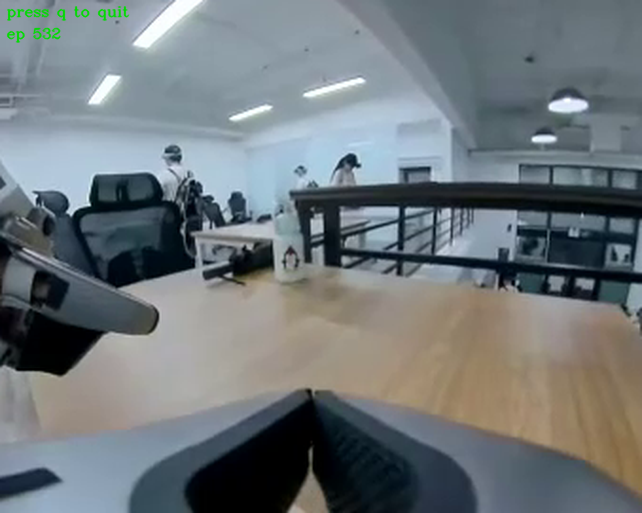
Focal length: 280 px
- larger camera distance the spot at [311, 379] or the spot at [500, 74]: The spot at [500, 74]
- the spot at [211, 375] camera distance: 37.0 cm
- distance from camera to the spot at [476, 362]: 37.4 cm
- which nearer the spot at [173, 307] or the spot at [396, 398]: The spot at [396, 398]
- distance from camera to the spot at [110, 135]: 454.9 cm
